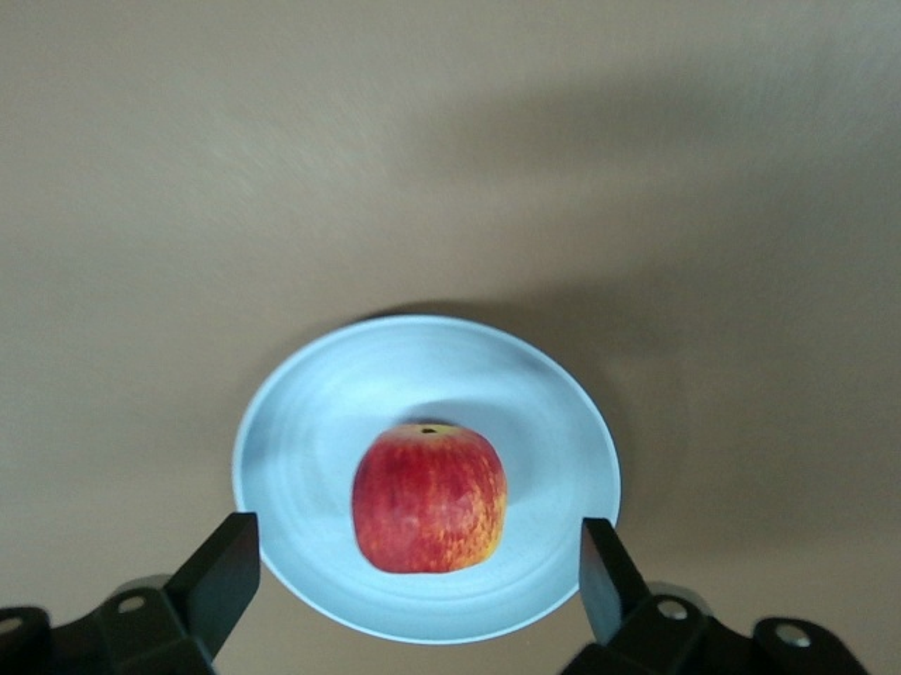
Width-wise, the apple at 428,499 comes in at 67 mm.
The depth of the blue plate at 304,421 is 286 mm.
The photo places the apple at 428,499 at a depth of 216 mm.
